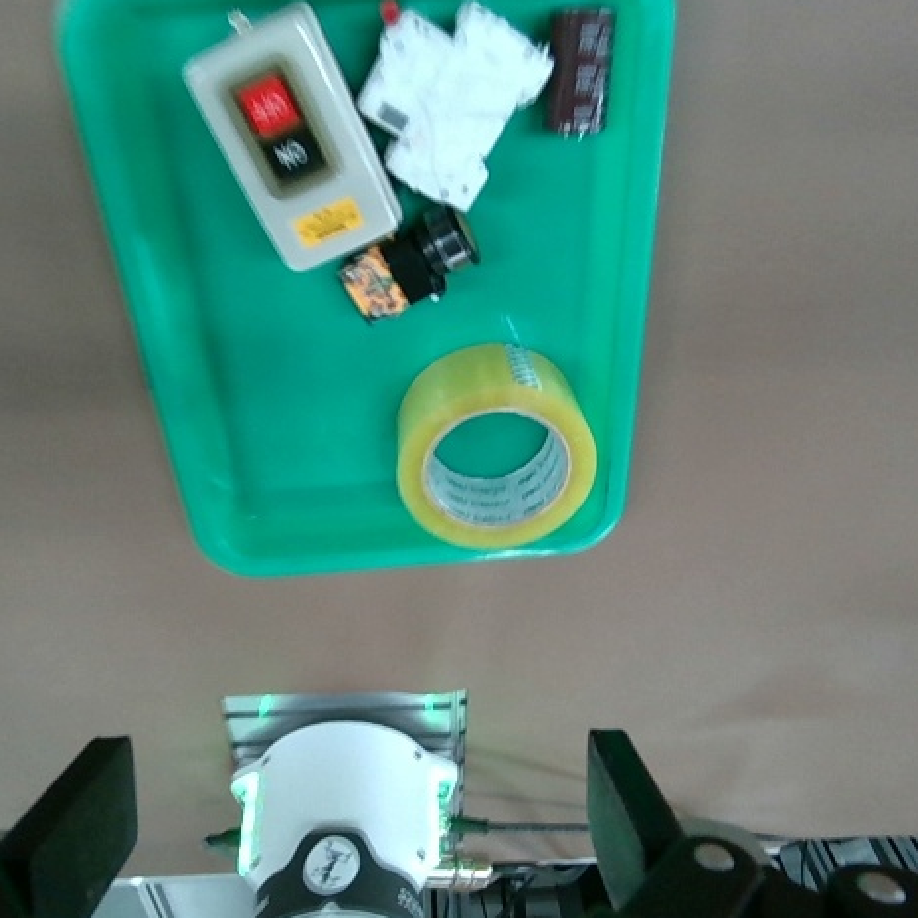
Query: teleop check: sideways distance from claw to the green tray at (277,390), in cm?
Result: The sideways correction needed to align the end effector with the green tray at (277,390) is 6.9 cm left.
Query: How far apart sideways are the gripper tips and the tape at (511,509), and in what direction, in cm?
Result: For the fingers to line up with the tape at (511,509), the hand should shift 6.7 cm right.
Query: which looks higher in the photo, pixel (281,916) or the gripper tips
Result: The gripper tips are higher in the photo.
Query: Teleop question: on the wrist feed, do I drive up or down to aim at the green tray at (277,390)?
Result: Pointing the TCP at the green tray at (277,390) means moving it in the image up.
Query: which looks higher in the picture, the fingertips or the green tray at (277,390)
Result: The green tray at (277,390) is higher in the picture.
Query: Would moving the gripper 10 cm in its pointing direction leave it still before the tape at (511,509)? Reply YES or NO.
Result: YES
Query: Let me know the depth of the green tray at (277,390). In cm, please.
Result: Relative to the camera, the green tray at (277,390) sits at a depth of 44.4 cm.
